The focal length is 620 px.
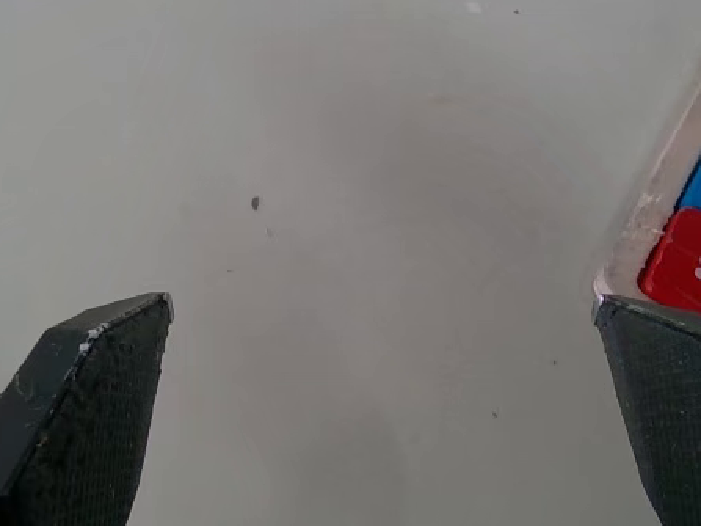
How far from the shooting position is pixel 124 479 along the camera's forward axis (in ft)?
0.259

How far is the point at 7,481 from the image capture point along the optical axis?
55 mm

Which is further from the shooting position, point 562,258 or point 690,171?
point 690,171

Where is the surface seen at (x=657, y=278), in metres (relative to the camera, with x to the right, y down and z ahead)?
(0.078, 0.004, 0.160)

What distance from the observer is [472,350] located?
144mm

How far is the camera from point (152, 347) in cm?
9.3

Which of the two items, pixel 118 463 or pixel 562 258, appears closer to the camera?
pixel 118 463

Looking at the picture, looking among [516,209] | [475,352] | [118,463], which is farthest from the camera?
[516,209]

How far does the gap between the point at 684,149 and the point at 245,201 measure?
0.435 feet

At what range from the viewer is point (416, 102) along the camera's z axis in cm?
18.6

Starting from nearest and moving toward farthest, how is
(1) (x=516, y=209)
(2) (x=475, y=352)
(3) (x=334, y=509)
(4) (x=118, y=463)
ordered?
(4) (x=118, y=463)
(3) (x=334, y=509)
(2) (x=475, y=352)
(1) (x=516, y=209)

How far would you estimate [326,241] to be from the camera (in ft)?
0.515

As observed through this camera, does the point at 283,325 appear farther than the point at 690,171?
No

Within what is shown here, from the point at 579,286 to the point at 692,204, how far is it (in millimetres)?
46

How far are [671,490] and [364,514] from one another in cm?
6.0

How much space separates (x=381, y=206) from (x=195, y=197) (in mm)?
49

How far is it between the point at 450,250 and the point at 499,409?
0.043m

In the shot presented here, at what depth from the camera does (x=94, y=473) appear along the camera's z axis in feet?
0.229

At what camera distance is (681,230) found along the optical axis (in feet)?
0.551

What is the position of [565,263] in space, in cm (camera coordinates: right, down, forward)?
(5.5, 0.0, 16.0)

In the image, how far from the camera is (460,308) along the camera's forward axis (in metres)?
0.151

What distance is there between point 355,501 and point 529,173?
10.3cm

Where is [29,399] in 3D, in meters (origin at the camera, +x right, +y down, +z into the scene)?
(-0.034, 0.014, 0.063)
